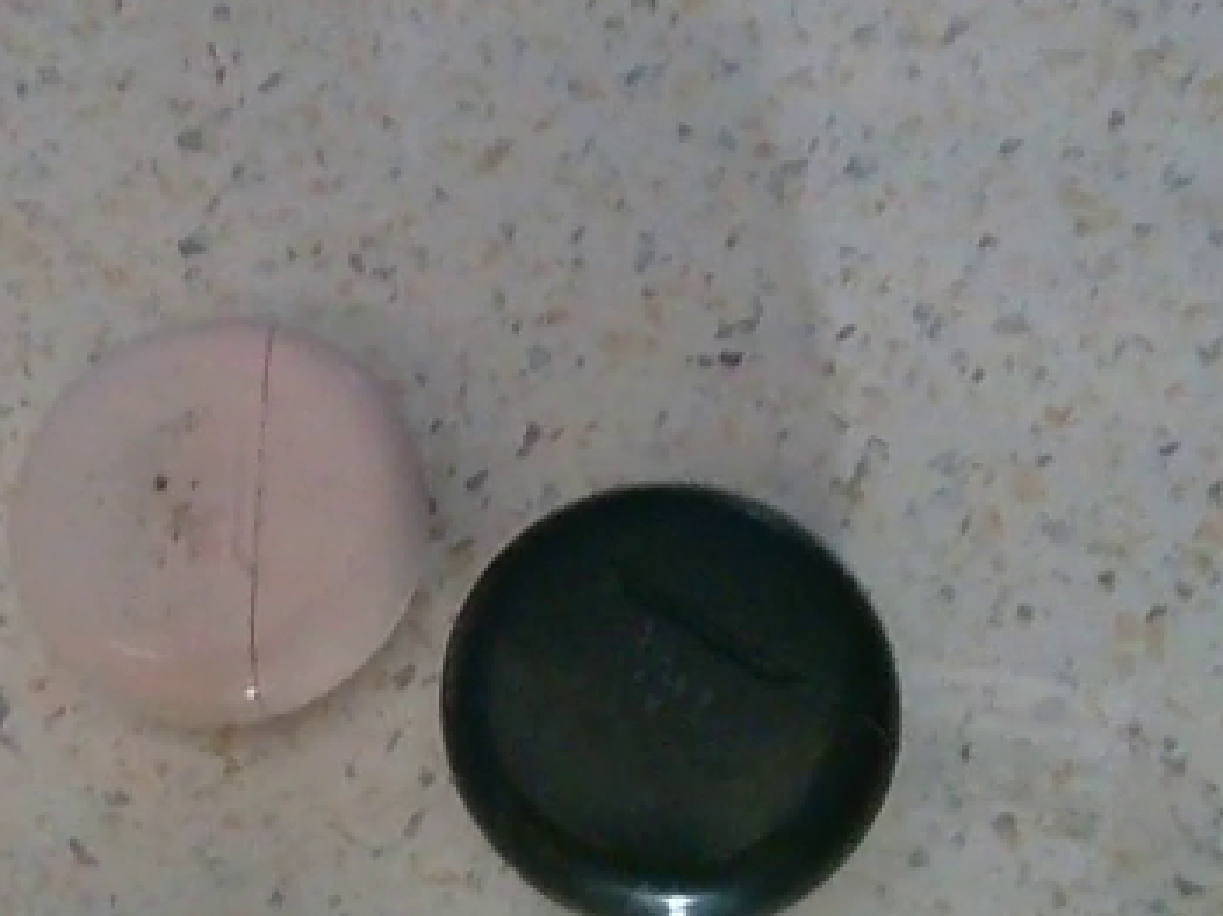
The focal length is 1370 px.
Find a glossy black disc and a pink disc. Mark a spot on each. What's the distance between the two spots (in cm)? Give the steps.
Glossy black disc: at (674, 705), depth ≈ 14.1 cm
Pink disc: at (221, 524), depth ≈ 15.4 cm
Gap in the image plane ≈ 5.2 cm
Depth gap = 15.4 - 14.1 = 1.3 cm
Total distance = √(gap in the image plane² + depth gap²) = √(5.2² + 1.3²) = 5.4 cm
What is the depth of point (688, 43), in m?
0.19
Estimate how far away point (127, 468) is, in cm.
15.7
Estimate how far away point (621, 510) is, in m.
0.15
